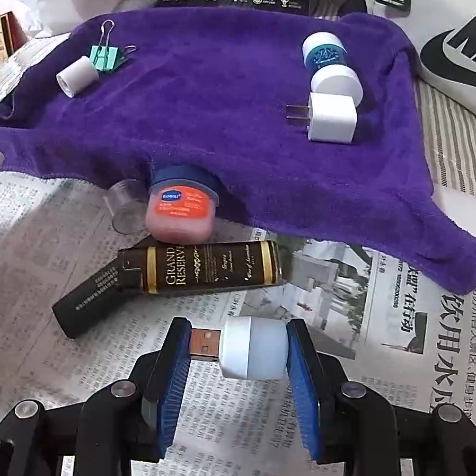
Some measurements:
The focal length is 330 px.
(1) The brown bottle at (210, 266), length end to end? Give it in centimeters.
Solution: 7.8 cm
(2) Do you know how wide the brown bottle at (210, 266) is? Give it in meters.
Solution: 0.023 m
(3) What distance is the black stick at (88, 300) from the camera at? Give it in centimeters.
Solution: 15.1 cm
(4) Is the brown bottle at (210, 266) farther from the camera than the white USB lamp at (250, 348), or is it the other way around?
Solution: the brown bottle
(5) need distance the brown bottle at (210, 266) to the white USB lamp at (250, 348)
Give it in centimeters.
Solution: 5.8 cm
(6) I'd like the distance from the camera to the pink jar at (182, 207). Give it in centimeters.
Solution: 15.2 cm
